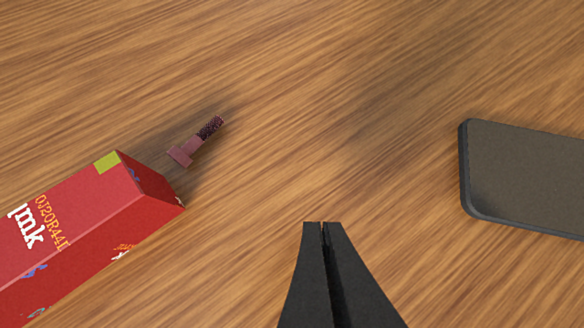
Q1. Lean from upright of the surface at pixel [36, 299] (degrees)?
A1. 0°

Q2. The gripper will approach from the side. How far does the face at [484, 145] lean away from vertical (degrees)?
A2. 90°

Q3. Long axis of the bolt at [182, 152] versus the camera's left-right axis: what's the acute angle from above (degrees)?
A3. 51°

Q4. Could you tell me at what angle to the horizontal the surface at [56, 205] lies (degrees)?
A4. 0°

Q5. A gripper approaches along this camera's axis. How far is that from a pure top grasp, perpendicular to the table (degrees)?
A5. 20°

